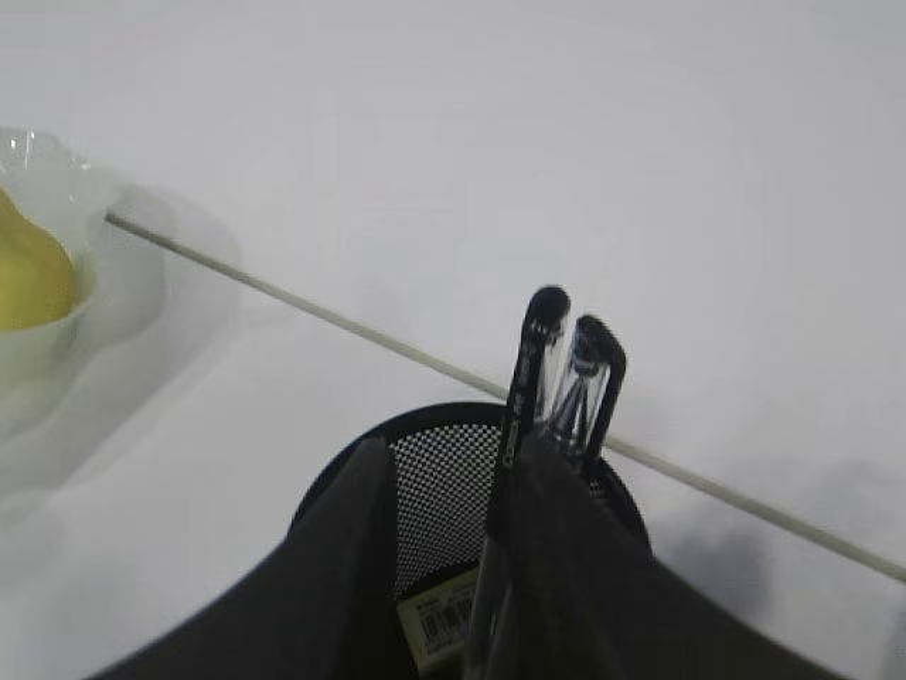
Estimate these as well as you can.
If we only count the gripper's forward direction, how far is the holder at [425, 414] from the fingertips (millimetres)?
That'd be 52 millimetres.
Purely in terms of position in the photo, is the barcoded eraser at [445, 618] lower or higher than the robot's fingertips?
The barcoded eraser at [445, 618] is lower in the photo.
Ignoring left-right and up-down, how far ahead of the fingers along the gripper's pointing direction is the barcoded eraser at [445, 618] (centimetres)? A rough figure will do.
Something like 5 centimetres.
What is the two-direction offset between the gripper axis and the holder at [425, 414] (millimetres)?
You'd move 5 millimetres to the left and 24 millimetres down.
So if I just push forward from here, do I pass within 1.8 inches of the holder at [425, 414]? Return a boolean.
True
